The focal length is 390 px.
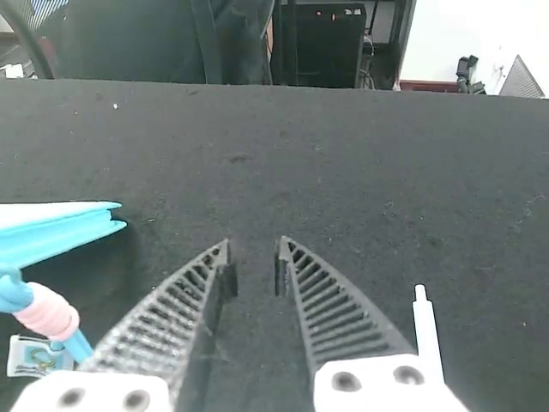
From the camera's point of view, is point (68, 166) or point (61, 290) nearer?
point (61, 290)

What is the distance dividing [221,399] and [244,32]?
57.8 centimetres

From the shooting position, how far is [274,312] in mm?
239

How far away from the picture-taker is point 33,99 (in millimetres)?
454

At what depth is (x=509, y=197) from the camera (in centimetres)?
29.0

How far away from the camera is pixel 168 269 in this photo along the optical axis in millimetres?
267

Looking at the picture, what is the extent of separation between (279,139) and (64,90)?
11.06 inches

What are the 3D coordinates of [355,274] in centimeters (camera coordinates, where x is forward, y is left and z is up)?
(25.4, -5.6, -4.7)

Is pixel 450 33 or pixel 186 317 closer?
pixel 186 317

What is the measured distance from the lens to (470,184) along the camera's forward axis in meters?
0.30

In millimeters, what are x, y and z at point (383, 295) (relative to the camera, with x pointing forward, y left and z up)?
(242, -71, -58)

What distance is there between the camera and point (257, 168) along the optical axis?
0.34 metres

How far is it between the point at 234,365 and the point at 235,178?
15.8cm

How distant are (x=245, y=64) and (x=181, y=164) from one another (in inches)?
15.28

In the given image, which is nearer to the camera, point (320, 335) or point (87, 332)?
point (320, 335)

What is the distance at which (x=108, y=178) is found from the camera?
1.122 ft

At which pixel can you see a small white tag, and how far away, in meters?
[30, 356], 0.169 meters

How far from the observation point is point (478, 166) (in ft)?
1.03
